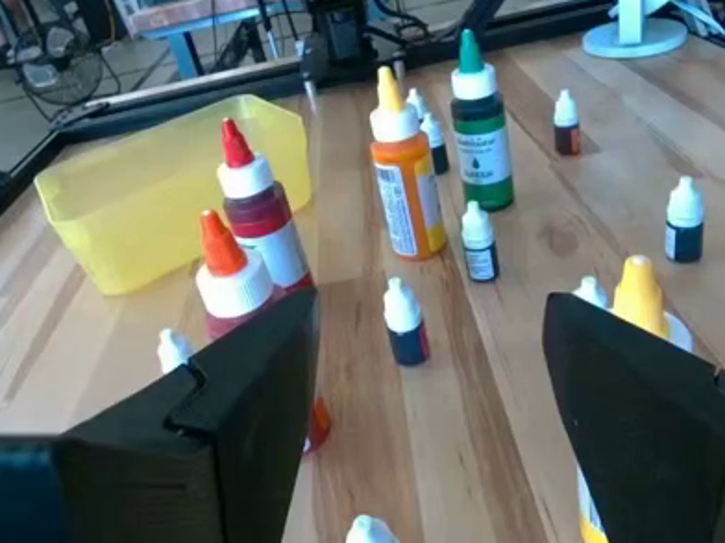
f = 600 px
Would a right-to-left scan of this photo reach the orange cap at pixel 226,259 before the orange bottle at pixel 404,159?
No.

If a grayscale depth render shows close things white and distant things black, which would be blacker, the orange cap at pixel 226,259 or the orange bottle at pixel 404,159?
The orange bottle.

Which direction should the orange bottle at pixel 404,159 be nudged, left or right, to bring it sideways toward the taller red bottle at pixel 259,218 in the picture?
Left.

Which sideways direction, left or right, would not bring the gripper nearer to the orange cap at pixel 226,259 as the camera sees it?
Right.

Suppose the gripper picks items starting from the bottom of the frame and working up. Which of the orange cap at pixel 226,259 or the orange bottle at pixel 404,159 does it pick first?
The orange cap.

